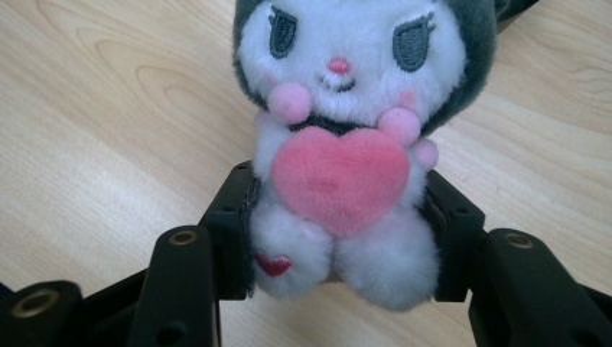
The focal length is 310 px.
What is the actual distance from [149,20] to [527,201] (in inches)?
9.81

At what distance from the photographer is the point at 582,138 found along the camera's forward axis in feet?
0.61

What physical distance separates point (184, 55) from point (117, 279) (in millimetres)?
133

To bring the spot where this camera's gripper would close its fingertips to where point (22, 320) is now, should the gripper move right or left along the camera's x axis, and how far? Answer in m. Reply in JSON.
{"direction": "left", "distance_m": 0.054}

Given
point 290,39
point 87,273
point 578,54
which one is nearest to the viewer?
point 290,39

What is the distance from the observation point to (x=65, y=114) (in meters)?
0.18

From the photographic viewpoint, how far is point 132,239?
0.572 ft

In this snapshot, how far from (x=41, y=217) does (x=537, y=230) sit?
282mm

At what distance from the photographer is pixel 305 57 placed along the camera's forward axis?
0.07 metres

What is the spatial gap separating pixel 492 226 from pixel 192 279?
17.8 centimetres

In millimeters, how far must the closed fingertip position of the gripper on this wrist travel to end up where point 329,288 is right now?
84

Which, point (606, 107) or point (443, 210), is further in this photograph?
point (606, 107)

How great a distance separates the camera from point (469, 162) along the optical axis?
183 mm

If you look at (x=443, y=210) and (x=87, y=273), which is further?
(x=87, y=273)

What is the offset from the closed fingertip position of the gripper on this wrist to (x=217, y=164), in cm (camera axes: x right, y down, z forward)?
(-5.9, -1.2, 6.8)

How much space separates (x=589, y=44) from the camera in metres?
0.19

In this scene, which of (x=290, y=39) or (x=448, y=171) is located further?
(x=448, y=171)

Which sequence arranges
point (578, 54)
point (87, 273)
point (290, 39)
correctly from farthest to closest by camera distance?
point (578, 54) → point (87, 273) → point (290, 39)

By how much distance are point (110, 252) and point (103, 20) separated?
5.42 inches

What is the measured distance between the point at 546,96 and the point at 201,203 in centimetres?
21.5

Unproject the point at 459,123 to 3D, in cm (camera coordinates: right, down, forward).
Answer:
(9.1, -2.9, 18.5)

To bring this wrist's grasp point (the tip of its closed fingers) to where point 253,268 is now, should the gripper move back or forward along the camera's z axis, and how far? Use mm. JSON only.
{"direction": "back", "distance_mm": 35}

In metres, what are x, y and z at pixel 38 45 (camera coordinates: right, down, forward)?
(-0.160, -0.076, 0.186)

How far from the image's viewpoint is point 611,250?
0.589 ft

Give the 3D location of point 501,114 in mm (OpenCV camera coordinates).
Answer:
(117, -35, 187)

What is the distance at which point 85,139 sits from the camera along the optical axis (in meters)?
0.18

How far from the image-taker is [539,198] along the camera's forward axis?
0.596ft
